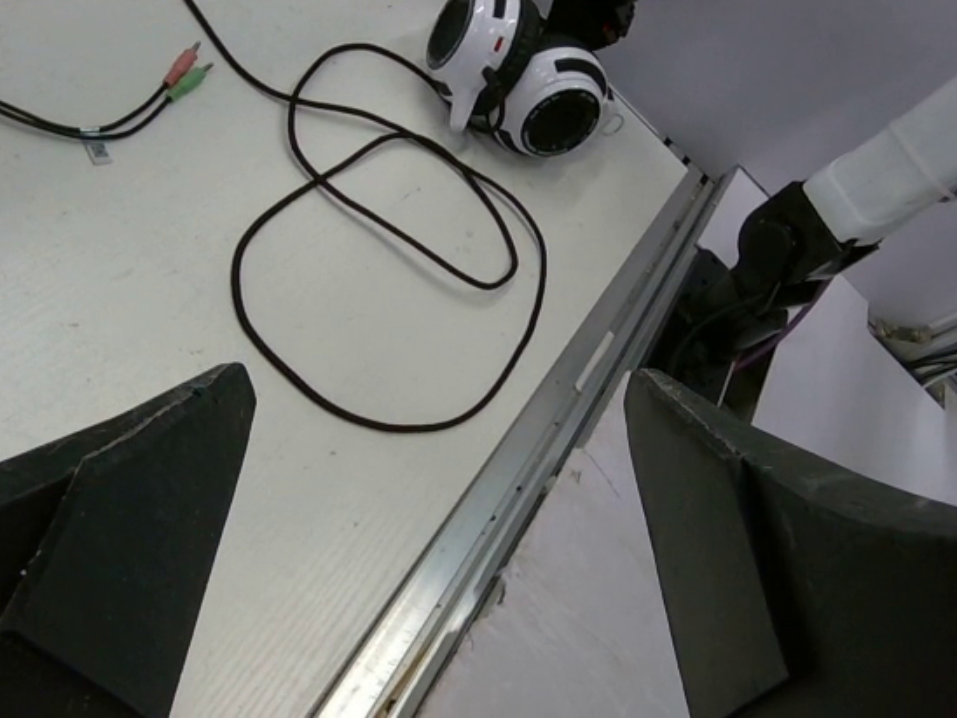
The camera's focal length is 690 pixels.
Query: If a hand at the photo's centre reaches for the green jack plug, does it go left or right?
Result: left
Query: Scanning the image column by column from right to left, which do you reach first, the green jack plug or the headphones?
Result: the headphones
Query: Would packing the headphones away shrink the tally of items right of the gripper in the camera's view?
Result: yes
